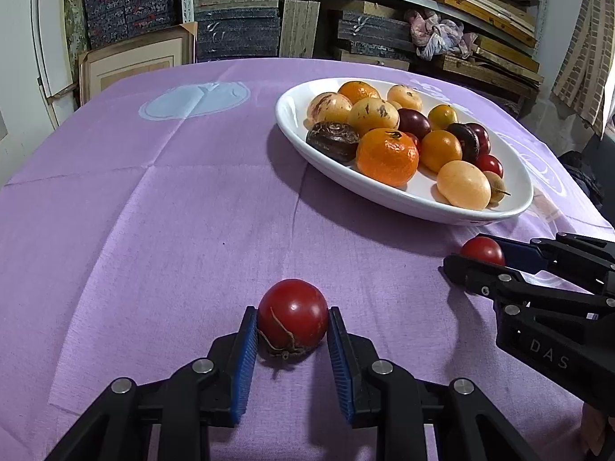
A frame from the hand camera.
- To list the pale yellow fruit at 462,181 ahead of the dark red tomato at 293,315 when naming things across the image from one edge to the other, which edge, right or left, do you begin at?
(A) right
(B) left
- A
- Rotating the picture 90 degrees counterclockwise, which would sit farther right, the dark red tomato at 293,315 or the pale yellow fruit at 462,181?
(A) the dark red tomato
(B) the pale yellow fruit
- A
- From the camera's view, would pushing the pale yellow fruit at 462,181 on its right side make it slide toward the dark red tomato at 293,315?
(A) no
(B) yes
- B
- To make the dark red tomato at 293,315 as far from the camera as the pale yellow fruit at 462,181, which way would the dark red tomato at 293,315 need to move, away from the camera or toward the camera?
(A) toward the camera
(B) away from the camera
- B
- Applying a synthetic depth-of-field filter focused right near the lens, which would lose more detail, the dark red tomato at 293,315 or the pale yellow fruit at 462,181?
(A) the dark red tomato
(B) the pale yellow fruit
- B
